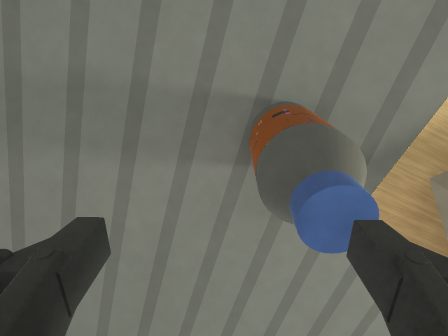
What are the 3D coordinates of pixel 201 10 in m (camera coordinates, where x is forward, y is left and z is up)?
(0.171, 0.015, 0.103)

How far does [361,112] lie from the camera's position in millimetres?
193

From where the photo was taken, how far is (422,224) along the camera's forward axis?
0.749 ft

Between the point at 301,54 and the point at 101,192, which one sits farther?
the point at 101,192

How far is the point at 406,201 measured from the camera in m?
0.220

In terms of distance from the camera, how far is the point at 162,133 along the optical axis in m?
0.204

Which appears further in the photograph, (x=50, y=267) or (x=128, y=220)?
(x=128, y=220)

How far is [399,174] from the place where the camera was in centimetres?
21.1

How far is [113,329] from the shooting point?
294mm

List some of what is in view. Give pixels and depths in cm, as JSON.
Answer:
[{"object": "bottle", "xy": [310, 175], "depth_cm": 10.6}]

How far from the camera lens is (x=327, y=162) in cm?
10.8

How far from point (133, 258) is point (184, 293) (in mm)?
65

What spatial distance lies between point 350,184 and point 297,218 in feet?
0.072

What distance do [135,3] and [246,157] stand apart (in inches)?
5.11

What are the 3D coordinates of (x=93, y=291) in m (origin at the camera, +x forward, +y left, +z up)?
(0.272, 0.136, -0.128)

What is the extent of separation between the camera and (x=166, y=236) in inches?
9.53

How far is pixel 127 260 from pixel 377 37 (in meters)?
0.275
